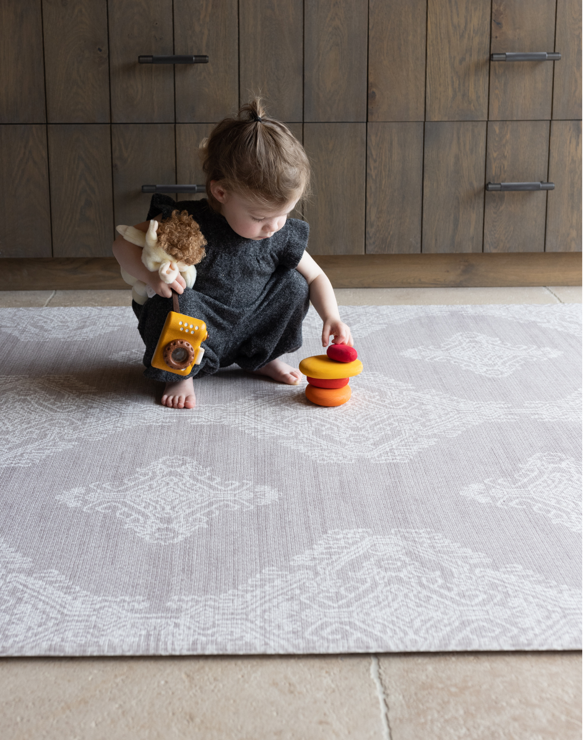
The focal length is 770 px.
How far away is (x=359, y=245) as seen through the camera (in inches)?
74.0

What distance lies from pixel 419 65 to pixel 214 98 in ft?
1.56

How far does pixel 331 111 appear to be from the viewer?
1.78 metres

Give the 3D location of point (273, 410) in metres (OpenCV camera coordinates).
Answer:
(-0.03, 0.06, 1.18)

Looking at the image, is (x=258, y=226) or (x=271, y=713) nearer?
(x=271, y=713)

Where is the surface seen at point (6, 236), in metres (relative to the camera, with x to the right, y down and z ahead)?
(-0.68, -0.32, 1.83)

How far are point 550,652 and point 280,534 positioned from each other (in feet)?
0.98

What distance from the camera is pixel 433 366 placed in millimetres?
1358

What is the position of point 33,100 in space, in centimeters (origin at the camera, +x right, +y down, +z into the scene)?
(-59, -61, 175)

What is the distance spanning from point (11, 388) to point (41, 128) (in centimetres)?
78

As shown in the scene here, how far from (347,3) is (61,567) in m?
1.44

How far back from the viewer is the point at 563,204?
1.86 m

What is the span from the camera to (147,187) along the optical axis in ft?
5.89

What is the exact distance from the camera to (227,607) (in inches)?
28.5

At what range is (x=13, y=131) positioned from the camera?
1759 millimetres

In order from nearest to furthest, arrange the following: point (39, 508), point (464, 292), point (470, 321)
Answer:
point (39, 508) → point (470, 321) → point (464, 292)

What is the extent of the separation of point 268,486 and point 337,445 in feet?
0.50

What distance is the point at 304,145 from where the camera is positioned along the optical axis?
1.80m

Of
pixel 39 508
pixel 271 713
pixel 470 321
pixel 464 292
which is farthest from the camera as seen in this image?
pixel 464 292

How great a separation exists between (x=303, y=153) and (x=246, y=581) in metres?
0.68

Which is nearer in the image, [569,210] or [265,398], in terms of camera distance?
[265,398]

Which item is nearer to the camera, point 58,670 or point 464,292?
point 58,670

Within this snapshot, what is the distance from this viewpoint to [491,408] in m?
1.19
